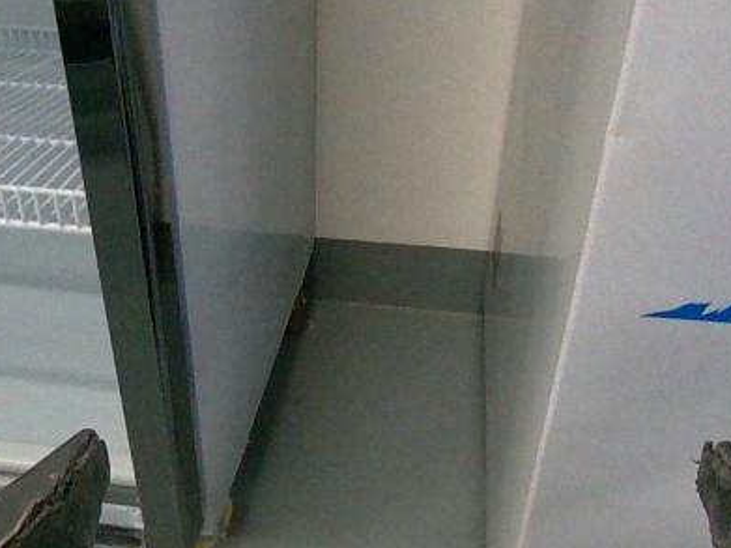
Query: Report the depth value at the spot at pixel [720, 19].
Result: Roughly 30.0 cm.
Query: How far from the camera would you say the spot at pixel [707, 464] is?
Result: 9.9 cm or so.
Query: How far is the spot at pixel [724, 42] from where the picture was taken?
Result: 30.4 cm from the camera.
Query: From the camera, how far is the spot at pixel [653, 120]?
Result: It's about 32.4 cm away.
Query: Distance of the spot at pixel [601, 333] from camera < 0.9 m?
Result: yes
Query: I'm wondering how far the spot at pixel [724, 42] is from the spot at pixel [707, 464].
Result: Roughly 25.5 cm.
